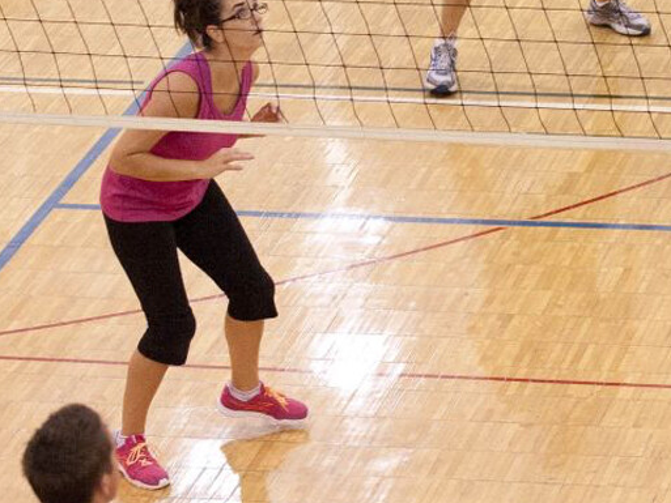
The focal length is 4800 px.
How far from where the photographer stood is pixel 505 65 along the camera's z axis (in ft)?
70.9

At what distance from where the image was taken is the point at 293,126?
1501 cm

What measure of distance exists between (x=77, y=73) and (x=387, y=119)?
1.70m

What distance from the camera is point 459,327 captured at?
1747 centimetres

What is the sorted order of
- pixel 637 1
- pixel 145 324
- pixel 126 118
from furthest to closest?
pixel 637 1, pixel 145 324, pixel 126 118

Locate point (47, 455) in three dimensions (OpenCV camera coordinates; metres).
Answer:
(-0.59, 0.42, 9.91)

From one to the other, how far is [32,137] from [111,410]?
14.6 ft

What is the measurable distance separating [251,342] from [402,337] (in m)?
1.57

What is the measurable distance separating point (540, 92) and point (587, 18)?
1304 mm

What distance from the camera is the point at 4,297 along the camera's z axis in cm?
1817

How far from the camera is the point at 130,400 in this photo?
15.6 m

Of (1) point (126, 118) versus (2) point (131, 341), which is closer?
(1) point (126, 118)

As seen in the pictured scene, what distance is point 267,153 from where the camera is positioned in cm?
2017

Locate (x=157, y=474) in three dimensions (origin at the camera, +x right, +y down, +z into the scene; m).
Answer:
(-0.58, 0.73, 15.64)

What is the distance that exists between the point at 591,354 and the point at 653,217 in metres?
2.00

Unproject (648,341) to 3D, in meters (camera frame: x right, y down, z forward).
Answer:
(1.12, 0.32, 17.13)

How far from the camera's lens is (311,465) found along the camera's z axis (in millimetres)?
15886

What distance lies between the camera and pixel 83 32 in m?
22.4

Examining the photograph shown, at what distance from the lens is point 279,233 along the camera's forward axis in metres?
18.9

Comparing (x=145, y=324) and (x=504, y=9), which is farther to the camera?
(x=504, y=9)

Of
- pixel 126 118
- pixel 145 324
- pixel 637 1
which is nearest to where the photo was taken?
pixel 126 118

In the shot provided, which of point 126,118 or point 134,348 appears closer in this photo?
point 126,118

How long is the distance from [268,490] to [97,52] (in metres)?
6.55
